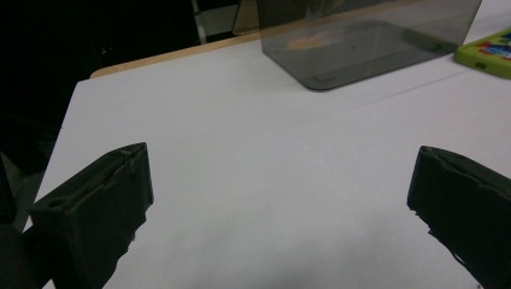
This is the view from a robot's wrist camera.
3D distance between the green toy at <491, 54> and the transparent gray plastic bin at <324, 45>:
19.5 cm.
